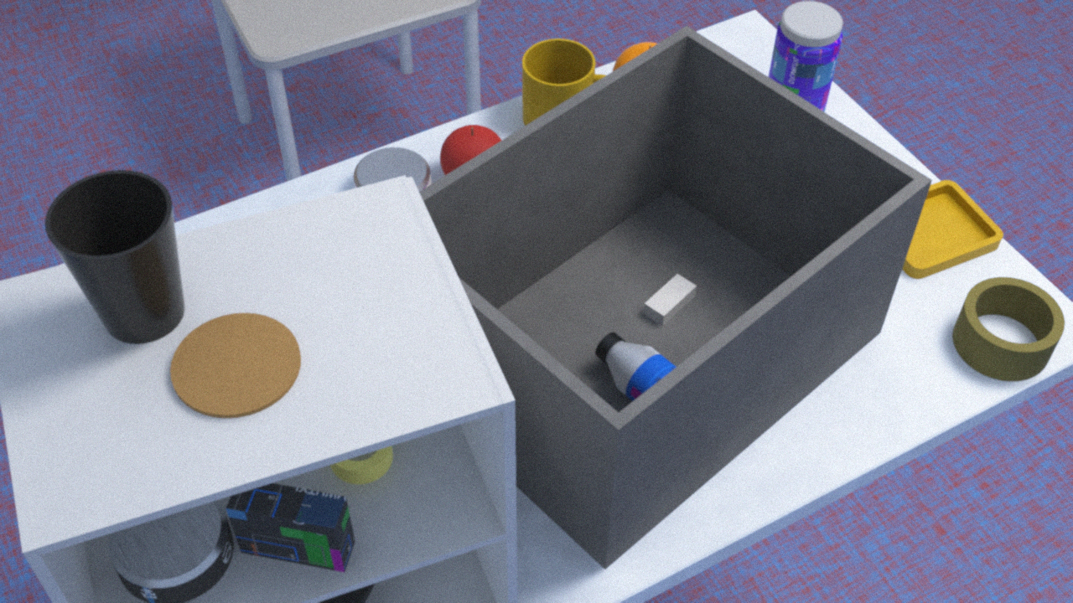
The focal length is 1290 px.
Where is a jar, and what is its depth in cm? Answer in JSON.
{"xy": [807, 50], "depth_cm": 143.4}
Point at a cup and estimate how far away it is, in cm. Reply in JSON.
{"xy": [133, 276], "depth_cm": 81.1}
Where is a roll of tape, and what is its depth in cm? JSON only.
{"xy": [1018, 308], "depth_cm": 132.2}
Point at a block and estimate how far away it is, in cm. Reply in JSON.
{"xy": [670, 300], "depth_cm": 132.4}
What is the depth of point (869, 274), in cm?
118.6
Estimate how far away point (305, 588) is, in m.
0.939
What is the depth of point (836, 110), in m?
1.543
